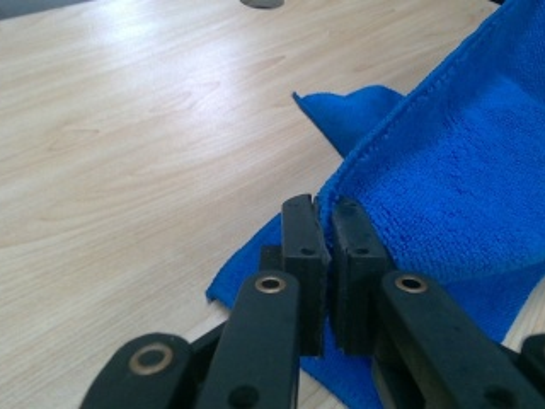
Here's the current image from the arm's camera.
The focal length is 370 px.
> What is the distance between the spot at pixel (361,384) and the spot at pixel (317,171), measured point to point, in cm? Digits only.
13.1
> What is the distance between the spot at pixel (65,99) and the spot at pixel (440,273), measured point to point, in cm? Digits only.
27.0
> What is the distance between the spot at pixel (34,149) and the spot at pixel (259,106), measured point to point, in cm? Digits only.
15.1
> What's the z-distance of the spot at pixel (34,149) from the camera, in cm? Digits only.
23.4
> Which has more distance from the camera: the spot at pixel (440,273) or the spot at pixel (317,171)?
spot at pixel (317,171)
> Guess how far the spot at pixel (259,106) is from the lens. (in cm) Digits only.
27.8
> Determine whether the spot at pixel (220,236) or the spot at pixel (361,384) is closer to the camera.
spot at pixel (361,384)
> I want to know how far the spot at pixel (65,99) is from the camera. (in cm) Digits only.
26.7
